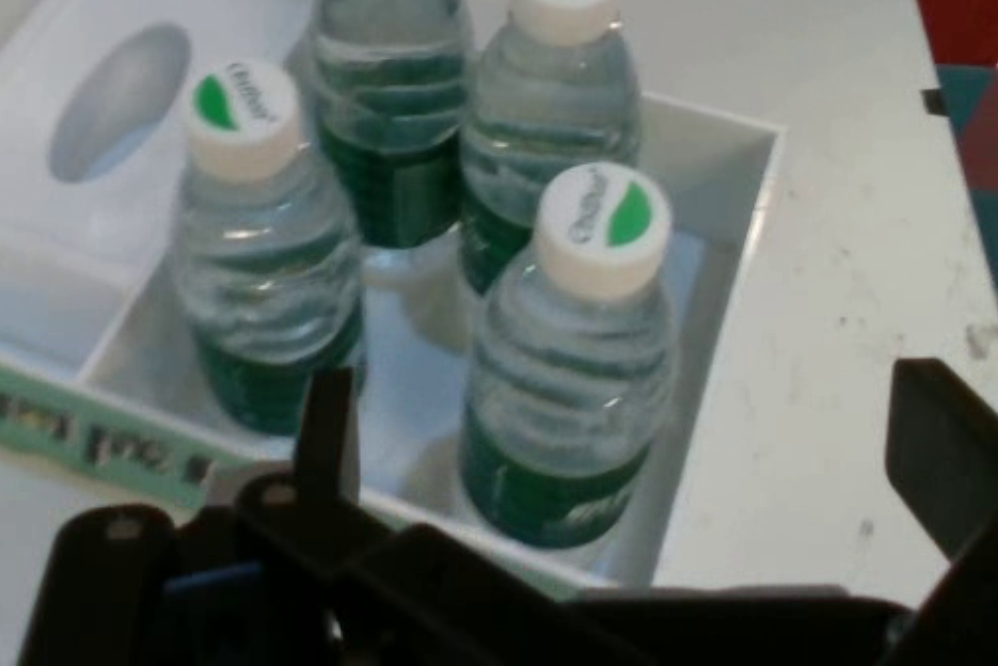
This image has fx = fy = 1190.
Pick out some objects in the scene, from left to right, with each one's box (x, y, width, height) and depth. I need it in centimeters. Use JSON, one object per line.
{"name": "clear plastic water bottle", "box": [170, 59, 194, 375], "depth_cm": 34.2}
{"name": "clear plastic water bottle", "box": [459, 163, 218, 386], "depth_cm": 32.1}

